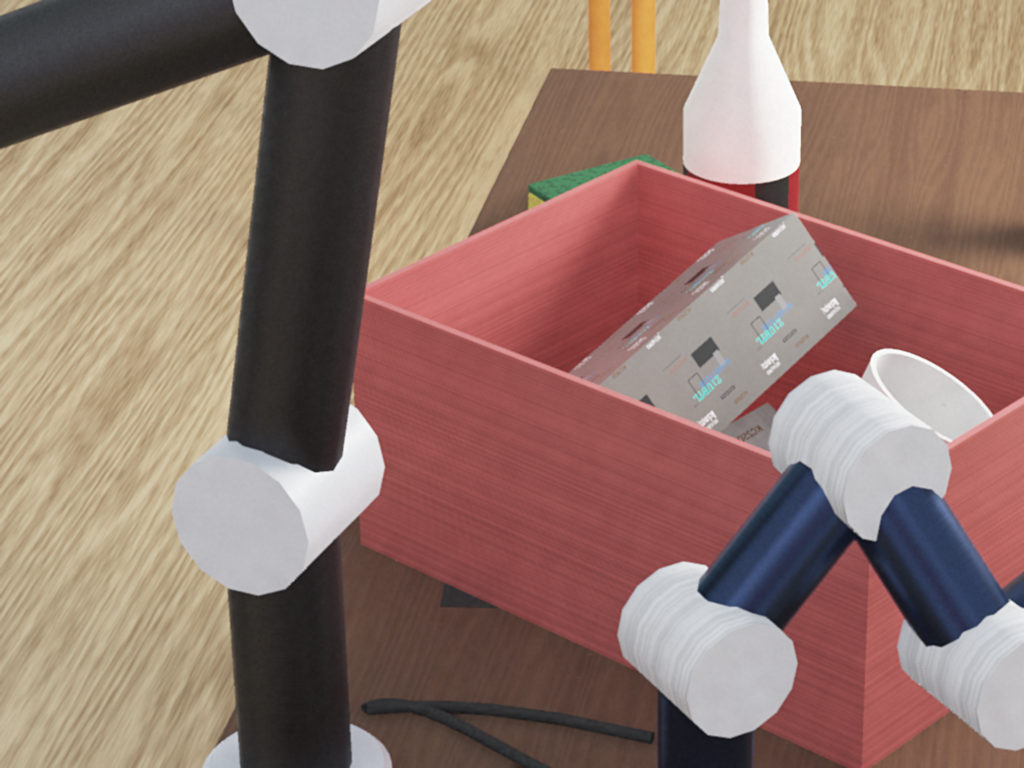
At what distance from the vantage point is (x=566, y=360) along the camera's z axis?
2.001 metres

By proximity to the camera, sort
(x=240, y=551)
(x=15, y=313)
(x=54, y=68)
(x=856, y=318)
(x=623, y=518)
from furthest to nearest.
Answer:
1. (x=15, y=313)
2. (x=856, y=318)
3. (x=623, y=518)
4. (x=240, y=551)
5. (x=54, y=68)

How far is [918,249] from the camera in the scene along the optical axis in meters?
2.277

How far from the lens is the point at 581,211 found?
6.451 ft

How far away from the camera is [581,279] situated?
1987mm

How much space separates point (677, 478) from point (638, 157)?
0.682m

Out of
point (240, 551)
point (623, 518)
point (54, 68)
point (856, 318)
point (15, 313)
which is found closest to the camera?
point (54, 68)

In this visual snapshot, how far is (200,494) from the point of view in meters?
1.529

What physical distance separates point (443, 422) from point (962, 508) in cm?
31.8

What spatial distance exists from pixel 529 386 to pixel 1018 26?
278.4cm

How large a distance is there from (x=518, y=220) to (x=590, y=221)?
0.071 metres

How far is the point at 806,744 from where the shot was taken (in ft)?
5.574

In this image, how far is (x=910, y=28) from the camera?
4399 millimetres

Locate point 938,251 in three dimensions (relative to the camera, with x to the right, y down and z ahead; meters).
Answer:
(0.311, -0.097, 2.273)

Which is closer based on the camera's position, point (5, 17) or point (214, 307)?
point (5, 17)

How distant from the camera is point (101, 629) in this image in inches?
117.91

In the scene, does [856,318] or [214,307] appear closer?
[856,318]

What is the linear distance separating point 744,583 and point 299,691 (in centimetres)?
26.8

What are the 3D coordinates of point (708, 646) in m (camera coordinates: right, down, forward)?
(0.089, 0.119, 1.413)

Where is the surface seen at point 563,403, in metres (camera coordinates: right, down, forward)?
(0.029, 0.011, 1.737)

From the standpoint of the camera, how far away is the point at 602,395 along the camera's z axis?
5.619 feet

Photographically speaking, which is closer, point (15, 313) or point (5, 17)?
point (5, 17)

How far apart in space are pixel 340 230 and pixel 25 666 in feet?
5.142
